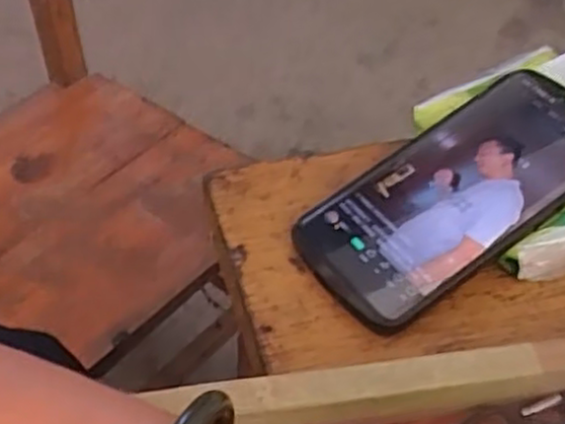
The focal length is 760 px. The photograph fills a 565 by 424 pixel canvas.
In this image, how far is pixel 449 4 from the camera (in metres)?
1.554

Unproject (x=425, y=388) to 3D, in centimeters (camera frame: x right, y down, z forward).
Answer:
(5.5, 6.9, 29.4)

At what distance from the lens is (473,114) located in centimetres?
41.6

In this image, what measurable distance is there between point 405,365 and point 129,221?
0.409 meters

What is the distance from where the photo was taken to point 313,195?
414mm

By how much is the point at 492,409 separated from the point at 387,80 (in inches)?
42.29

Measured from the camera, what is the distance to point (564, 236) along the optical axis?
0.371 metres

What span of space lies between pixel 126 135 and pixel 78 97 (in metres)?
0.078

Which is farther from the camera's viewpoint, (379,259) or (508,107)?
(508,107)

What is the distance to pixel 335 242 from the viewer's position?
38.0 cm

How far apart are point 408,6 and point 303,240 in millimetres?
1279

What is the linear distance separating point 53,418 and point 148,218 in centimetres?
46.0

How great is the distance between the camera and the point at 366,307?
361mm

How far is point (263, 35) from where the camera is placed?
1257 millimetres

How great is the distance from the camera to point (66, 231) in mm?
652

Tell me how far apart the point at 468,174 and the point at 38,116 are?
494 mm

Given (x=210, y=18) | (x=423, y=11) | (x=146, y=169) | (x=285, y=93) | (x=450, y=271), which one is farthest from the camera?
(x=423, y=11)

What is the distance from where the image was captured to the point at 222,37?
52.25 inches

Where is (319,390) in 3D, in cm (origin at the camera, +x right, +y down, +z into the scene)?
(1.4, 6.9, 29.1)

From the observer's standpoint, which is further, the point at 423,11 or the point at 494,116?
the point at 423,11

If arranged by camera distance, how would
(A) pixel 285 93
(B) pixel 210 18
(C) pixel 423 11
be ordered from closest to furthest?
(A) pixel 285 93 < (B) pixel 210 18 < (C) pixel 423 11

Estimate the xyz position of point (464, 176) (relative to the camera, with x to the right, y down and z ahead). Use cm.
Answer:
(9.3, -1.8, 39.2)

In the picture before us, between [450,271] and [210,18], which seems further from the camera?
[210,18]
